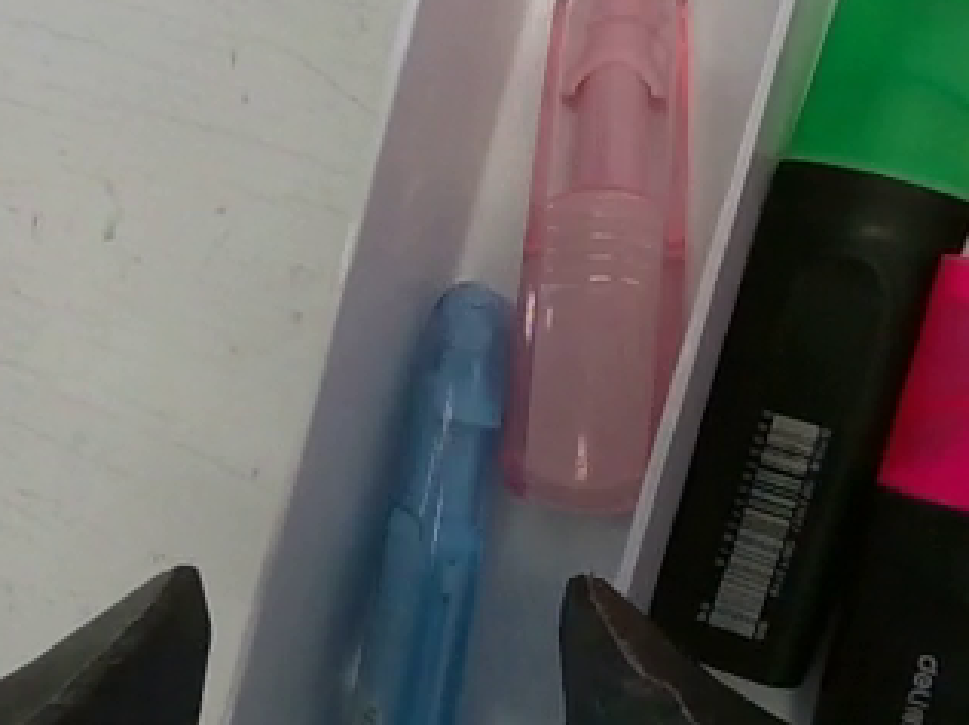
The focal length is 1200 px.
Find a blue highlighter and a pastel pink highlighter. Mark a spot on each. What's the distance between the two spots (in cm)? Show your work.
Blue highlighter: at (401, 717), depth ≈ 18.2 cm
Pastel pink highlighter: at (597, 319), depth ≈ 18.1 cm
Offset in the image plane ≈ 6.7 cm
Depth offset = 18.2 - 18.1 = 0.1 cm
Straight-line distance = √(offset in the image plane² + depth offset²) = √(6.7² + 0.1²) = 6.7 cm
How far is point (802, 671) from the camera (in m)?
0.172
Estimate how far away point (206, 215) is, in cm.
22.1
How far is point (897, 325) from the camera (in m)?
0.162
